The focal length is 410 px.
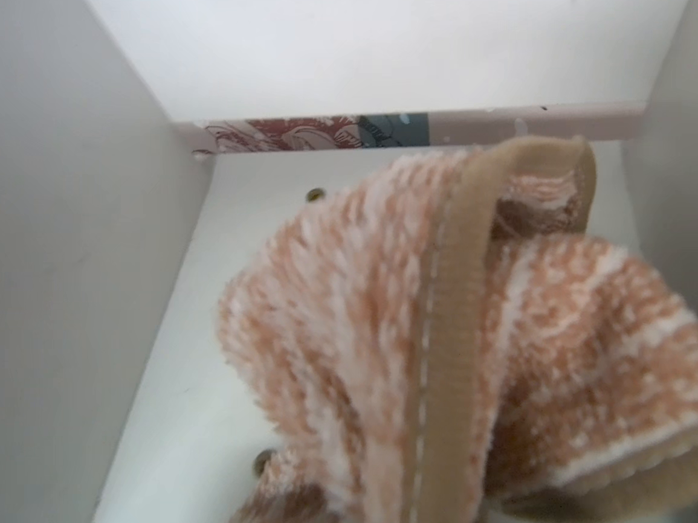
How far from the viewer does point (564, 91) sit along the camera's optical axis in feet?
0.427

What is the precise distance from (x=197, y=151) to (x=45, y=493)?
0.114 m

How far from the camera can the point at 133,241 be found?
14.7 centimetres

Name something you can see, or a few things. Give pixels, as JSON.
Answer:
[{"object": "cloth", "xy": [459, 343]}]

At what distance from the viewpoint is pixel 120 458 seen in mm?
140

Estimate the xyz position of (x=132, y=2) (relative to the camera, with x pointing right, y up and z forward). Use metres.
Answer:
(-0.059, 0.068, 0.125)

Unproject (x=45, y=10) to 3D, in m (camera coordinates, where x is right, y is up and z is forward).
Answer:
(-0.075, 0.059, 0.116)

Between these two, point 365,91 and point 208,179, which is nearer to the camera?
point 365,91

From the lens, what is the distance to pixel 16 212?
11.3cm

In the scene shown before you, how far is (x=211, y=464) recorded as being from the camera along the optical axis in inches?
5.25

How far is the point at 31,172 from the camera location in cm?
11.6

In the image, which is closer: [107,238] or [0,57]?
[0,57]

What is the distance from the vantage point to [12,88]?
4.35 inches

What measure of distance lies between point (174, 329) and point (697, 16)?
186 millimetres

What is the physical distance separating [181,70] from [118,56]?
17 millimetres

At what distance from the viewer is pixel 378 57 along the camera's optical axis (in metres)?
0.130

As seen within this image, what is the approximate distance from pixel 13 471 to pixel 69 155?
0.078 metres

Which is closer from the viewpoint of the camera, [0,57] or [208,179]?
[0,57]
